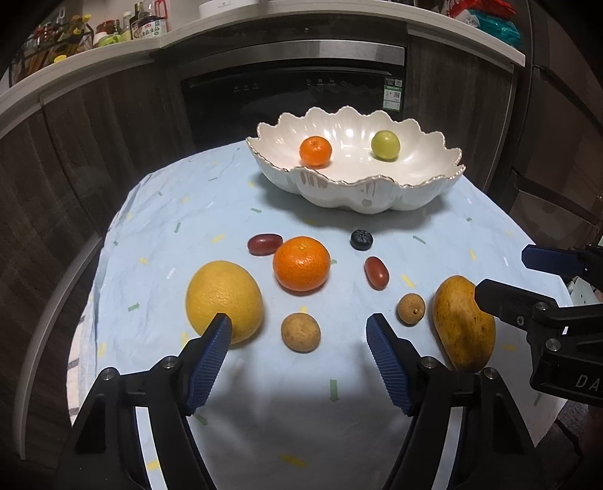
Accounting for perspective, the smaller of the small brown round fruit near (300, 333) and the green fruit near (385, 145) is the small brown round fruit.
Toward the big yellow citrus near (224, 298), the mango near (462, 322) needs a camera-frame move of 6.1 inches left, 0.8 inches up and 0.3 inches forward.
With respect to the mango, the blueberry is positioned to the left in the frame.
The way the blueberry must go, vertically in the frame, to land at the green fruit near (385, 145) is up.
